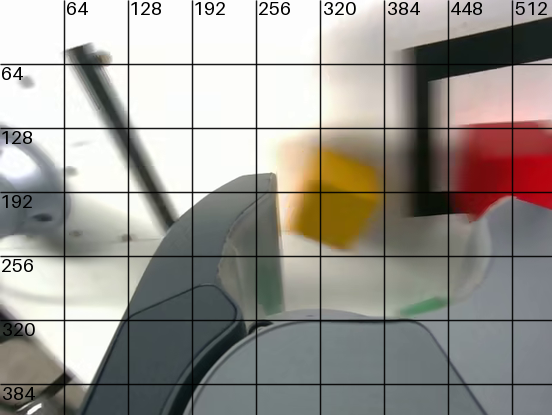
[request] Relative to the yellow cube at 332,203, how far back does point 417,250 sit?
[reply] That's about 60 mm.
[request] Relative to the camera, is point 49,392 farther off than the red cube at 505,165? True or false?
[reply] true
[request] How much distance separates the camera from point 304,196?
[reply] 181 mm, roughly.
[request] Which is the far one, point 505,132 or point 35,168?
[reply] Point 35,168 is deeper.
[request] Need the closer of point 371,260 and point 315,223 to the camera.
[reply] Point 315,223, I think.
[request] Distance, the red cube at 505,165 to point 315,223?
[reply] Just about 94 mm.
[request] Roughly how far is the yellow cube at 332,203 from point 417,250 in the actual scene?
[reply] Looks like 99 mm.
